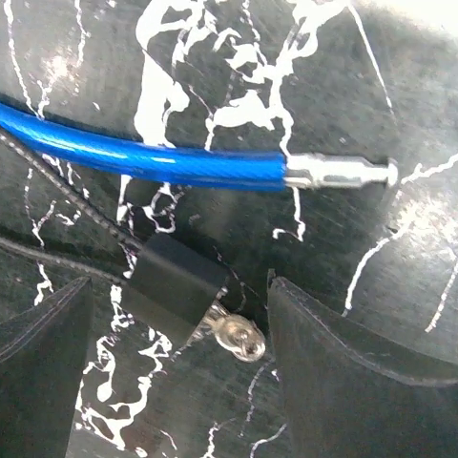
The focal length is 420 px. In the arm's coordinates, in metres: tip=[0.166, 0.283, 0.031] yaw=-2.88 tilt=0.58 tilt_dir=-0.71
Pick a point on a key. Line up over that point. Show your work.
Key: at (240, 340)
Where the gripper would land: (179, 286)
Gap right in the image ≈ 0.021 m
Gap up in the image ≈ -0.027 m
Image right, in the arm's axes = (cos(yaw), sin(yaw)) = (cos(-2.88), sin(-2.88)) = (-0.966, -0.259)
Image up, in the arm's axes = (-sin(yaw), cos(yaw)) = (0.259, -0.966)
Move = gap right × image right + gap up × image up = 0.021 × (-0.966, -0.259) + (-0.027) × (0.259, -0.966) = (-0.027, 0.021) m
Goal = tip + move = (0.166, 0.283) + (-0.027, 0.021) = (0.139, 0.304) m
Distance to move = √((-0.027)² + 0.021²) = 0.034 m
Lined up already (within 0.02 m)? 0.034 ≥ 0.02, so no
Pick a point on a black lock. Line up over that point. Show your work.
Black lock: at (171, 279)
Where the gripper would land: (179, 286)
Gap right in the image ≈ -0.002 m
Gap up in the image ≈ 0.005 m
Image right, in the arm's axes = (cos(yaw), sin(yaw)) = (cos(-2.88), sin(-2.88)) = (-0.966, -0.259)
Image up, in the arm's axes = (-sin(yaw), cos(yaw)) = (0.259, -0.966)
Move = gap right × image right + gap up × image up = -0.002 × (-0.966, -0.259) + 0.005 × (0.259, -0.966) = (0.003, -0.004) m
Goal = tip + move = (0.166, 0.283) + (0.003, -0.004) = (0.169, 0.279) m
Distance to move = √(0.003² + (-0.004)²) = 0.005 m
Lined up already (within 0.02 m)? 0.005 < 0.02, so yes
